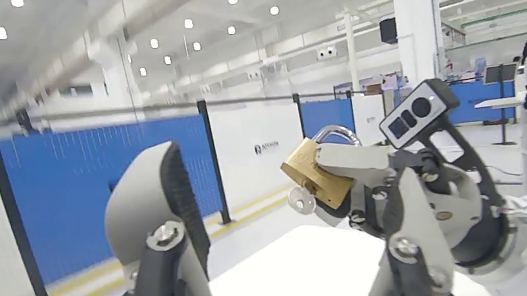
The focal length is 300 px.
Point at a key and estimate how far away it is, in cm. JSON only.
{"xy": [301, 200], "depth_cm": 20.3}
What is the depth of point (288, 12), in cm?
626.3
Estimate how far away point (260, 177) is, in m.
3.271
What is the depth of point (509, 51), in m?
5.280
